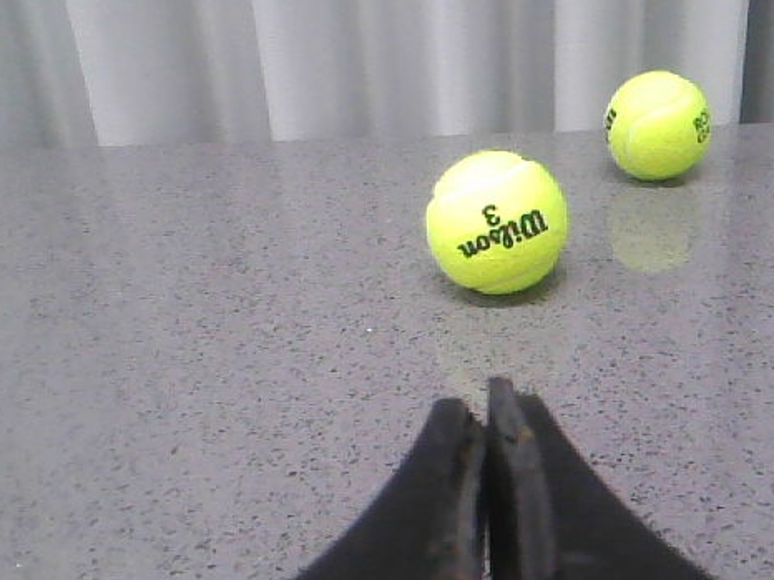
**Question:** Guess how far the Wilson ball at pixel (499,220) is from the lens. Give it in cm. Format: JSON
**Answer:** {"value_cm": 37.8}

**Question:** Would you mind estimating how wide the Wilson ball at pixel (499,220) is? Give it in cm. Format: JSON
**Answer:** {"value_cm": 6.8}

